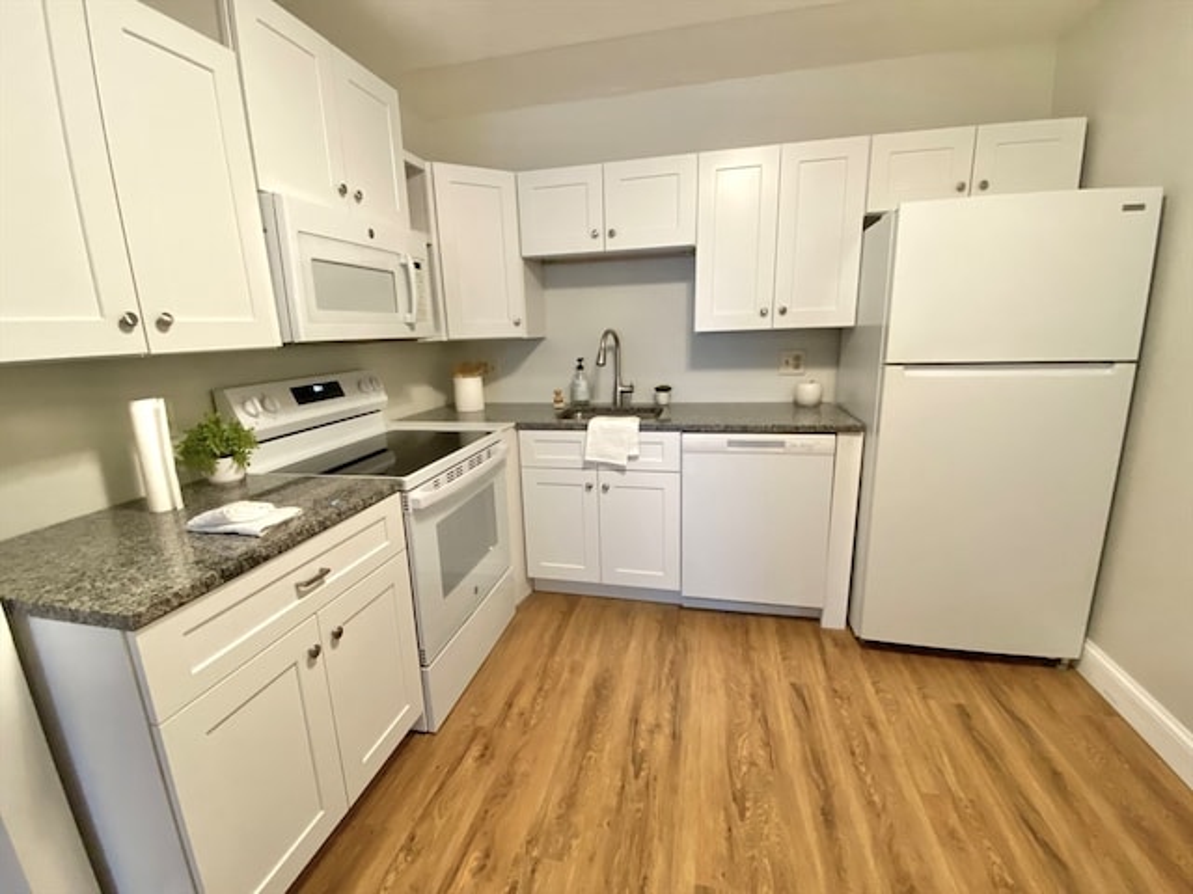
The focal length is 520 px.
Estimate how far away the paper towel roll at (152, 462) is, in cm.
129.7
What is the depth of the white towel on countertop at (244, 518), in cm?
117.0
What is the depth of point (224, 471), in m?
1.522
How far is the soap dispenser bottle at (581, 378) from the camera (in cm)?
279.3
